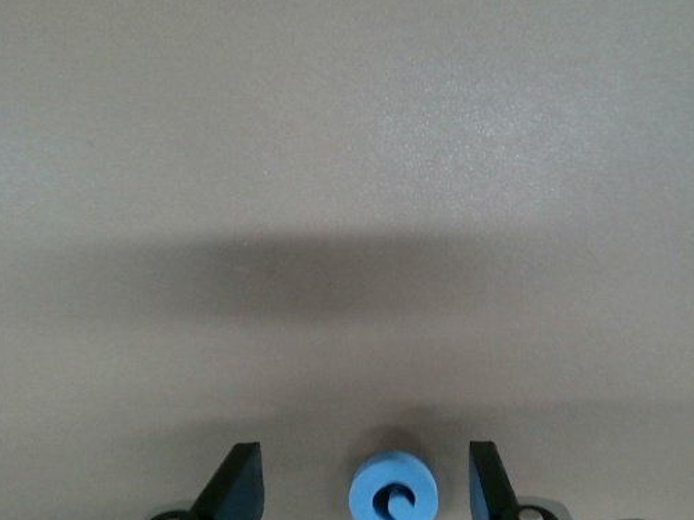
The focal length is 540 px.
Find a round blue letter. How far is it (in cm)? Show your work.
Position in the image: (392, 501)
Edges: (352, 514), (434, 478)
Apparent size = √((434 − 352)² + (514 − 478)²) = 90 px
True size ≈ 3.2 cm
Distance = focal length × true size / apparent size = 540 × 3.2 / 90 = 19.2 cm
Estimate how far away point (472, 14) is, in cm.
17.5
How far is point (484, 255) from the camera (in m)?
0.18
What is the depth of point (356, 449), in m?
0.20
